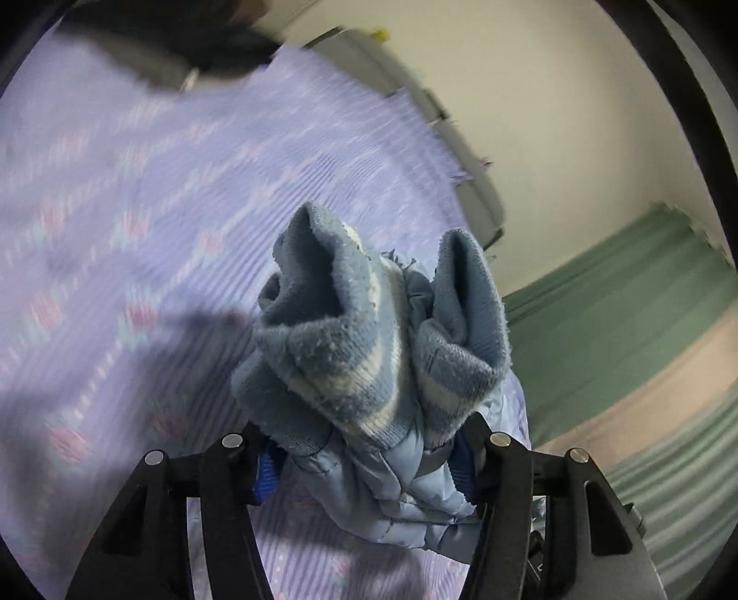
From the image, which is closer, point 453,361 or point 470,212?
point 453,361

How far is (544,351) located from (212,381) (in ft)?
6.573

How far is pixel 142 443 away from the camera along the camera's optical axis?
3.96 inches

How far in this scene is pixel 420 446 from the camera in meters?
0.078

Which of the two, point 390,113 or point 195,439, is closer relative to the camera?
point 195,439

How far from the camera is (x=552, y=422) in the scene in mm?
1299

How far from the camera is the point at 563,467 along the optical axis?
61 mm

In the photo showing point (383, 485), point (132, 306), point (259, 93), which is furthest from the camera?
point (259, 93)

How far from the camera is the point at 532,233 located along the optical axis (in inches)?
78.82

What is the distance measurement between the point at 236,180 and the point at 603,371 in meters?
1.911

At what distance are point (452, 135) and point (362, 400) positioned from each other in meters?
2.002

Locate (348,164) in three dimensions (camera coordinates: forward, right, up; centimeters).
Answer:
(48.1, -3.0, 28.1)

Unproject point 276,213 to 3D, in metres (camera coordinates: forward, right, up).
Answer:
(0.251, -0.084, 0.097)

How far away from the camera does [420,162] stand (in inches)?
49.49

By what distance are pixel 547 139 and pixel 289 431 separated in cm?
246.2

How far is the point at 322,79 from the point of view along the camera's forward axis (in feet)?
2.513

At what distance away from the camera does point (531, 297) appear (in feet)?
6.746
